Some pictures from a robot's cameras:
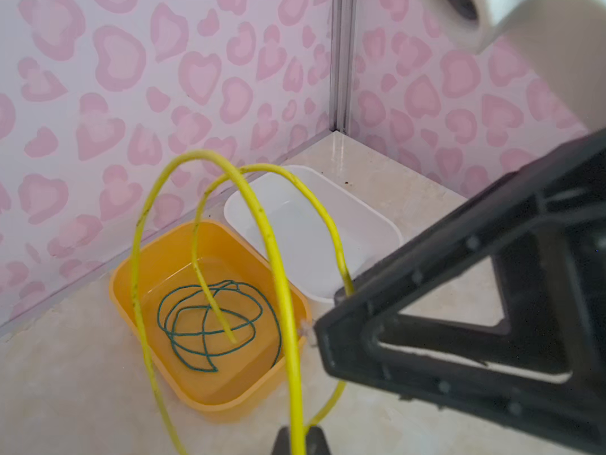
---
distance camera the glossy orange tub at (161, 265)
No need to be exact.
52 cm
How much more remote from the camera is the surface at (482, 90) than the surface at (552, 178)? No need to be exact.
53 cm
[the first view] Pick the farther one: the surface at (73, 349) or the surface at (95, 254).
the surface at (95, 254)
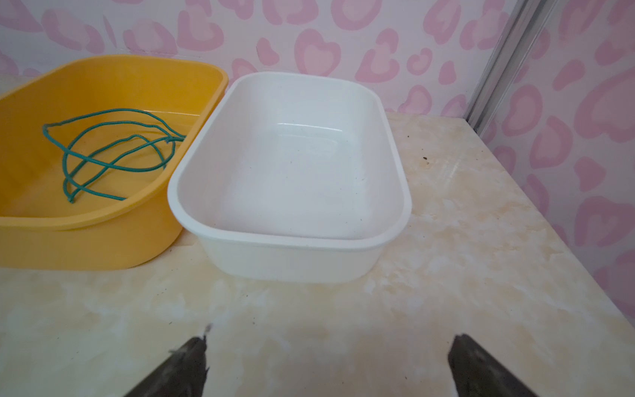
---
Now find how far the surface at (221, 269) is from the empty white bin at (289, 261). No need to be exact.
7 cm
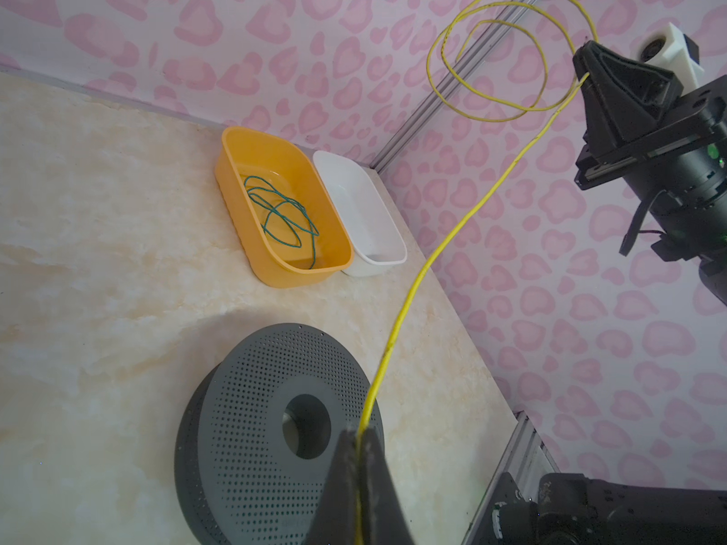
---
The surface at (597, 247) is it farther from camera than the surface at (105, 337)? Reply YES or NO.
YES
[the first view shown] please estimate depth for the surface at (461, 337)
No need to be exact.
14 cm
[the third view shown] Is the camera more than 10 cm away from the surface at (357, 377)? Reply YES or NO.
YES
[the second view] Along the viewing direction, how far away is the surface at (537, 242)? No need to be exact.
25 cm
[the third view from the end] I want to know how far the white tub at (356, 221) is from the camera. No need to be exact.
56 cm
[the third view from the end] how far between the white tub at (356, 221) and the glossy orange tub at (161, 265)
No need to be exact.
28 cm
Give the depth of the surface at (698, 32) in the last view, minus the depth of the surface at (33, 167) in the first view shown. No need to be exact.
8 cm
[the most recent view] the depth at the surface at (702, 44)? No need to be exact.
54 cm
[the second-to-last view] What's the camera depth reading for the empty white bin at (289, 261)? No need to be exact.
16 cm
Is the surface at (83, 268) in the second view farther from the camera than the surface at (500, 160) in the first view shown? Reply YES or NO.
NO
